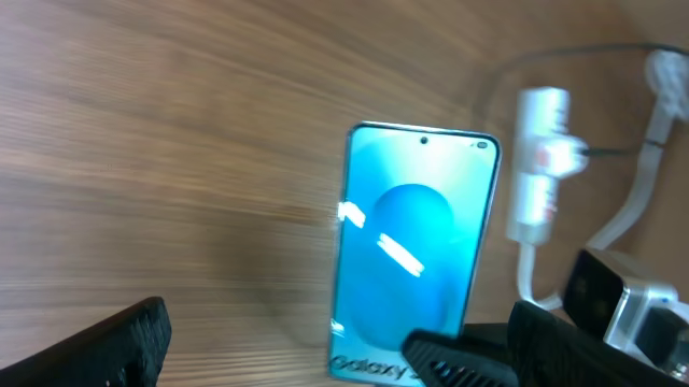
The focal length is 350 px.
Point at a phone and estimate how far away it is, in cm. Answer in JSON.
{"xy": [420, 170], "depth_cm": 15.9}
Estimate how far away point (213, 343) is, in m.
0.29
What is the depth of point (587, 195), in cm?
57.5
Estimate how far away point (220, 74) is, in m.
0.25
